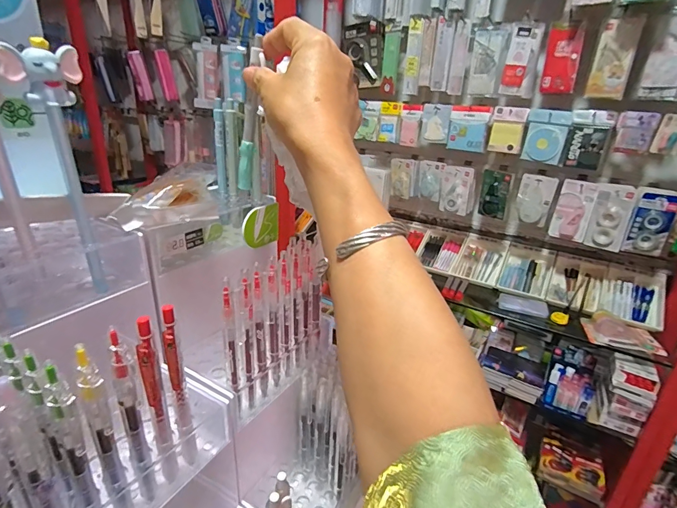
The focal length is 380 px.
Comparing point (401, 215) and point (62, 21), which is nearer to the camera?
point (401, 215)

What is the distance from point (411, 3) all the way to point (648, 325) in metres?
1.083

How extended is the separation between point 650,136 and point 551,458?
919 mm

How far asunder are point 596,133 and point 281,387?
983 millimetres

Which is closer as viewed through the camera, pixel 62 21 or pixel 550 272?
pixel 550 272

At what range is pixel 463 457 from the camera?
14.8 cm

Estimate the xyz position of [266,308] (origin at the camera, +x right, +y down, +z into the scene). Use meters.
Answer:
(-0.062, 0.047, 0.323)

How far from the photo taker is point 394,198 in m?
1.422

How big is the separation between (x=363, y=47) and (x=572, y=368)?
1129mm

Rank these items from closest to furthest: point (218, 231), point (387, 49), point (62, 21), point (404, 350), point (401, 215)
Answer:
point (404, 350) < point (218, 231) < point (387, 49) < point (401, 215) < point (62, 21)

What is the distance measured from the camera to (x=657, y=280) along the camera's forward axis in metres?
1.045

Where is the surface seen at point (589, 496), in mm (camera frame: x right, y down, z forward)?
(711, 688, 1068)

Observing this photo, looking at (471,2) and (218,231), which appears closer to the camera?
(218,231)

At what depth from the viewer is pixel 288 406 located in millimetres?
394

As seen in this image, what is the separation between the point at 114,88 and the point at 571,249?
2.049 m

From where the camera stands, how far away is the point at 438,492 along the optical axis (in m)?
0.142

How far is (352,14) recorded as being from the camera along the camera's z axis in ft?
3.935

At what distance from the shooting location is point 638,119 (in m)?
0.880

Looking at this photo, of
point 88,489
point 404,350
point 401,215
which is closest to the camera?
point 404,350

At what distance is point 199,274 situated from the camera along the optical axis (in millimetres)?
343

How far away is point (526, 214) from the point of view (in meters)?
1.074

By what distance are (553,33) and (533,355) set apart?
35.39 inches

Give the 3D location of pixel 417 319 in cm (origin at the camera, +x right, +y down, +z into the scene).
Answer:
(3.8, 3.1, 18.1)
